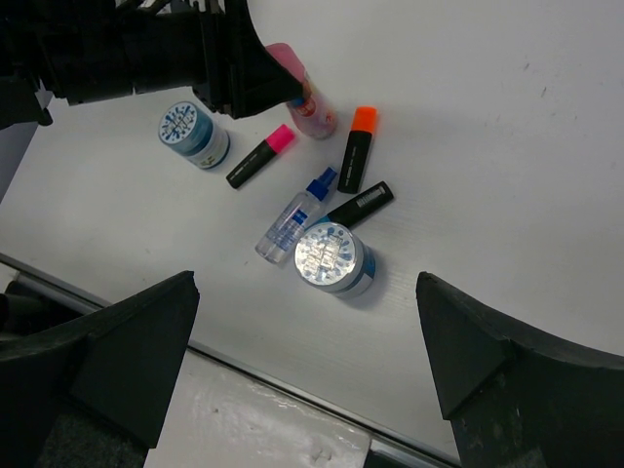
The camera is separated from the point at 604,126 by 363 mm.
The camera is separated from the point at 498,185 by 384 mm.
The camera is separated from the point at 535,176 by 373 mm.
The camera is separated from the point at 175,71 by 298 mm.
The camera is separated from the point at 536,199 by 367 mm.
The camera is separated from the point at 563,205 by 357 mm.
